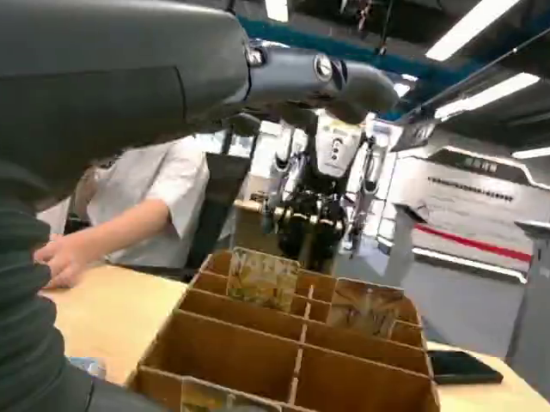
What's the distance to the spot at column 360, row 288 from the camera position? Depth: 26.2 cm.
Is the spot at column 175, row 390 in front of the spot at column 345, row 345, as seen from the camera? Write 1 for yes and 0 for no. 1
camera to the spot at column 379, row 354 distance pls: 26.0 cm or so.
